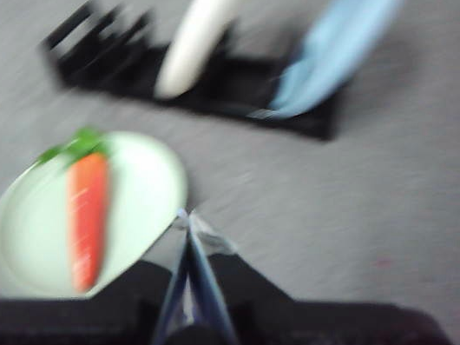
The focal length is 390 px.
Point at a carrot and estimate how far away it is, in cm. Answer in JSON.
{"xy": [87, 175], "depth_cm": 41.8}
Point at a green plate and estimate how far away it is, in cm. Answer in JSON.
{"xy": [24, 249], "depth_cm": 40.8}
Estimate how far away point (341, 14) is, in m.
0.413
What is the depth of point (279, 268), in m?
0.359
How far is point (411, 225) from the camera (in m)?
0.372
